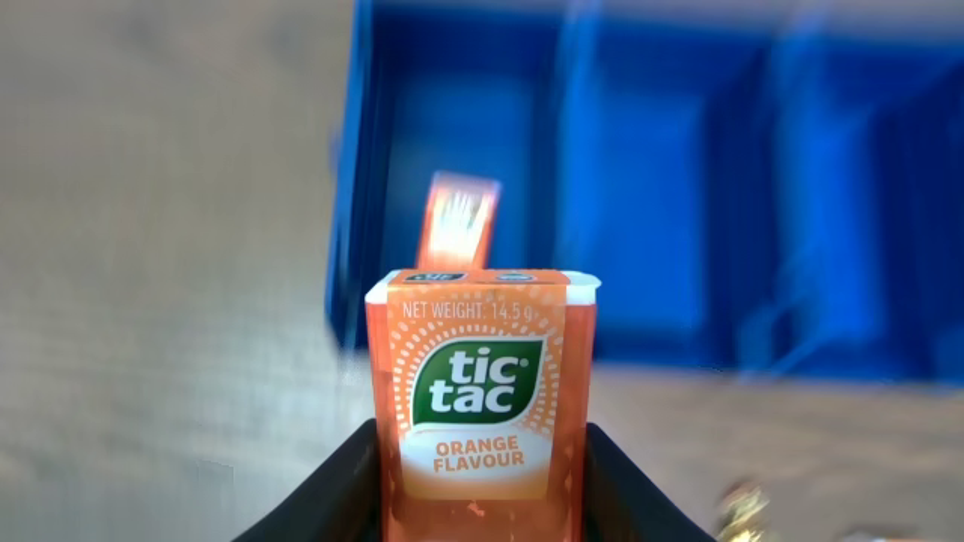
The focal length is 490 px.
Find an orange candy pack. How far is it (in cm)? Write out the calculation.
Pixel: (479, 333)
Edges: (375, 405), (586, 405)
Span in the image = 586 - 375 = 211 px
Real span ~ 3.3 cm
Distance = focal length * real span / span in the image = 490 * 3.3 / 211 = 7.7 cm
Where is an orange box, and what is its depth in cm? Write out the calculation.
Pixel: (463, 196)
Edges: (426, 219), (491, 230)
Span in the image = sqrt((491 - 426)**2 + (230 - 219)**2) = 66 px
Real span ~ 3.0 cm
Distance = focal length * real span / span in the image = 490 * 3.0 / 66 = 22.3 cm
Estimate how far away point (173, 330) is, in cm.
25.6
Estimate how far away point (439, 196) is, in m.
0.223
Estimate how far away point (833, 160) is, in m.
0.282
